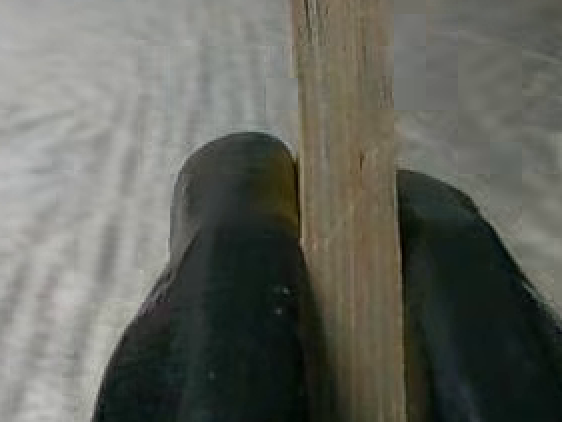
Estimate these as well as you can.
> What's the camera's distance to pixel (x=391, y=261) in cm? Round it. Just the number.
7
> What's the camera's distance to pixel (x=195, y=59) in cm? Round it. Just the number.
105
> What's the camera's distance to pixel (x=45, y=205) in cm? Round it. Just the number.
78
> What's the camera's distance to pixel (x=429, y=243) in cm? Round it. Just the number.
7
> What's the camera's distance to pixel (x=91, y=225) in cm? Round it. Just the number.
75
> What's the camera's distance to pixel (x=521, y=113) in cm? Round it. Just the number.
92
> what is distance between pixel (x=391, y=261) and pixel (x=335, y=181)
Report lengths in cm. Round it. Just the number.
1
